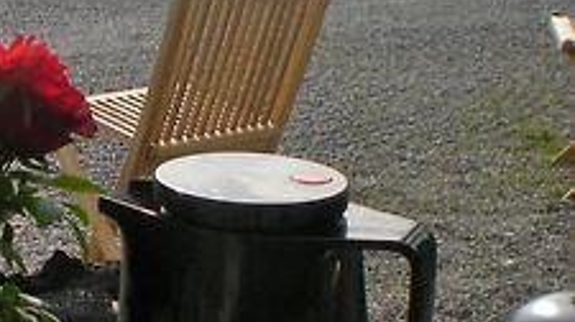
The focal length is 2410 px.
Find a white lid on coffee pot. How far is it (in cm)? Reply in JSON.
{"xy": [251, 192], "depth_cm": 119.6}
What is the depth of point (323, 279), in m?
1.19
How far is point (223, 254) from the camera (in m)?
1.18
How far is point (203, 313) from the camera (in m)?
1.20
